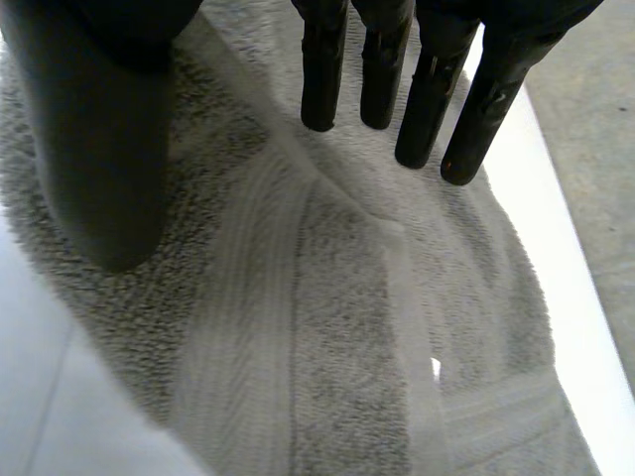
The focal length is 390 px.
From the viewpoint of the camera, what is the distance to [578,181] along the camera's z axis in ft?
1.776

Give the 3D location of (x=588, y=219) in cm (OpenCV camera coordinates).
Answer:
(36.8, -2.0, 51.8)

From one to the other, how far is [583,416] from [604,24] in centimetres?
57.4

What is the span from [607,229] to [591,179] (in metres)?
0.076

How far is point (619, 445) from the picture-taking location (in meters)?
0.354

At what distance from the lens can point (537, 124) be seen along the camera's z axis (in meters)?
0.606

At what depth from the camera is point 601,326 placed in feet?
1.465

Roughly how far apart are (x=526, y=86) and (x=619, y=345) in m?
0.427

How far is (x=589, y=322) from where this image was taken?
0.424 m

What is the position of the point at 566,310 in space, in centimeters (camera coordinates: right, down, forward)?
(25.5, 7.7, 39.1)

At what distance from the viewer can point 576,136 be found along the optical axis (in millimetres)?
563

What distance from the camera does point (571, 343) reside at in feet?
1.208

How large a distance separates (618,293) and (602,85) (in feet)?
0.990

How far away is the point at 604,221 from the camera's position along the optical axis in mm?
502

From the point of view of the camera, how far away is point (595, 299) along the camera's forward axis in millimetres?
469

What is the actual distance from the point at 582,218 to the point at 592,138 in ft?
0.392

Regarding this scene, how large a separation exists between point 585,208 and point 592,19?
31.3 cm

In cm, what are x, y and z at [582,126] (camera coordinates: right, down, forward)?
(38.9, -15.7, 56.1)
